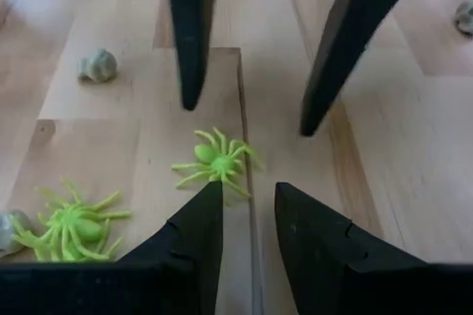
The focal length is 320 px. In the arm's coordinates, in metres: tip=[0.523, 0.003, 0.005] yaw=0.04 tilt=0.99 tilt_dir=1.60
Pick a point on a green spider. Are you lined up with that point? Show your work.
Green spider: at (78, 224)
Where the gripper would land if it went straight down: (249, 202)
Gap right in the picture ≈ -0.056 m
Gap up in the picture ≈ -0.011 m
Picture right, in the arm's axes = (cos(yaw), sin(yaw)) = (cos(0.04), sin(0.04)) = (0.999, 0.040)
Picture up, in the arm's axes = (-sin(yaw), cos(yaw)) = (-0.040, 0.999)
Move = gap right · picture right + gap up · picture up = -0.056 · (0.999, 0.040) + (-0.011) · (-0.040, 0.999) = (-0.056, -0.013) m
Target = tip + move = (0.523, 0.003) + (-0.056, -0.013) = (0.467, -0.010) m
Length of the move = √((-0.056)² + (-0.013)²) = 0.057 m
Lined up (within 0.02 m)? 0.057 ≥ 0.02, so no
